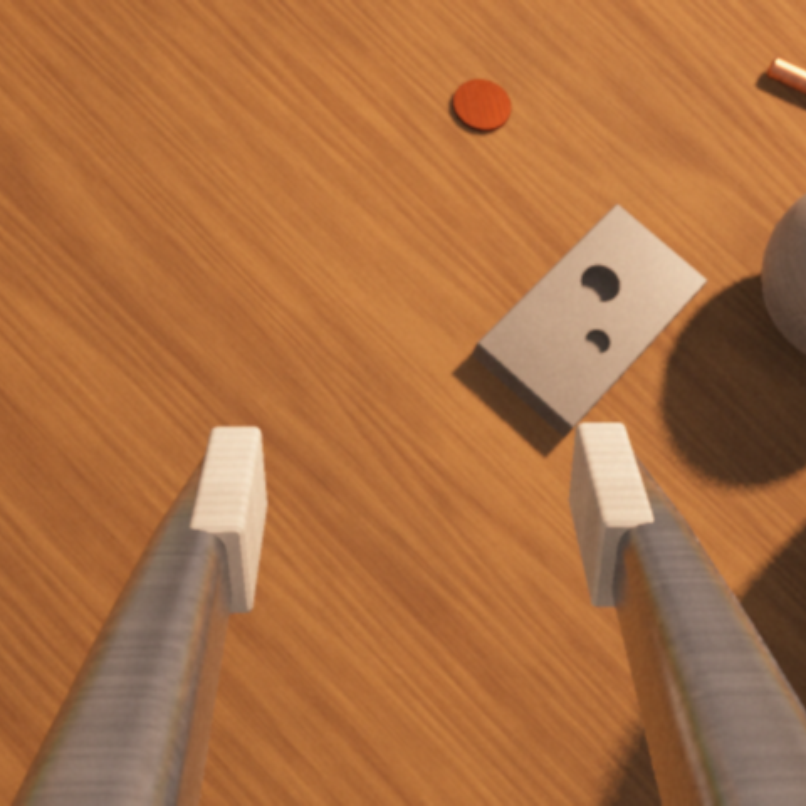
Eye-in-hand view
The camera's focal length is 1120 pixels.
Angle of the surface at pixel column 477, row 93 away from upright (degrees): 90
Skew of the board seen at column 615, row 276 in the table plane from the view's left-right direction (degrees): 48
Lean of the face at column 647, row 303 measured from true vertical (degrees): 90
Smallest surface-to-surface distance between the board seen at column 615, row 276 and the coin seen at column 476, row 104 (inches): 2
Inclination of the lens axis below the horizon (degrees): 68
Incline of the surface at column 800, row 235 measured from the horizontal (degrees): 64
